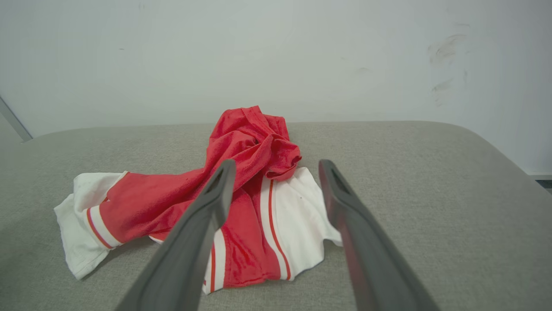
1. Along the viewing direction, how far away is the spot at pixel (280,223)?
~0.236 m
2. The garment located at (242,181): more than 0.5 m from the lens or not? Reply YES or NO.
NO
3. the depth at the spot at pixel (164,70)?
~0.582 m
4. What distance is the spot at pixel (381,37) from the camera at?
~0.486 m
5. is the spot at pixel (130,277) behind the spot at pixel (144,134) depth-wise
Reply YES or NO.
NO
